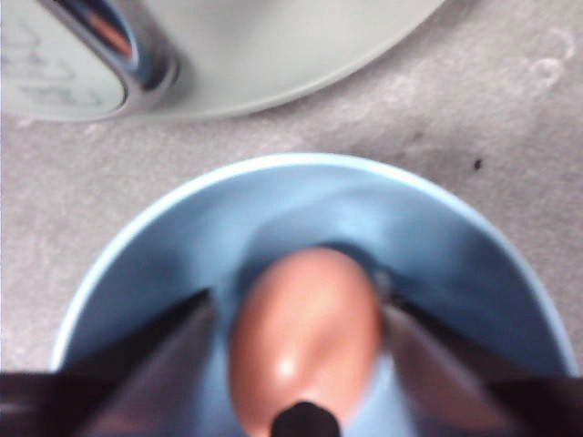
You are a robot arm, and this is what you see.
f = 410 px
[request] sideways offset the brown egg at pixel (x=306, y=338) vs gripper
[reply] Right by 0.2 cm.
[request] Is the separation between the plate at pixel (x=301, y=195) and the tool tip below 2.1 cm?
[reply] No.
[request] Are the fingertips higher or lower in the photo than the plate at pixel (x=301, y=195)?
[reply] Lower.
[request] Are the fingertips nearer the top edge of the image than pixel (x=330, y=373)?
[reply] Yes.
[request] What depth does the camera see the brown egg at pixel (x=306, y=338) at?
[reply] 11.6 cm.
